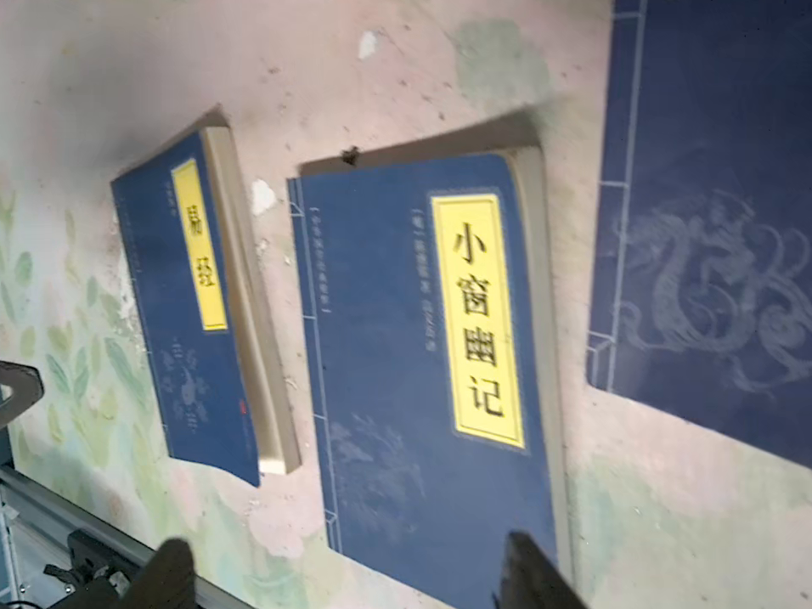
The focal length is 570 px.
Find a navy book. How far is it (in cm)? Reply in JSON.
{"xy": [422, 258], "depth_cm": 23.4}
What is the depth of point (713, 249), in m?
0.173
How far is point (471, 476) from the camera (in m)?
0.232
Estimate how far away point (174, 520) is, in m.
0.426
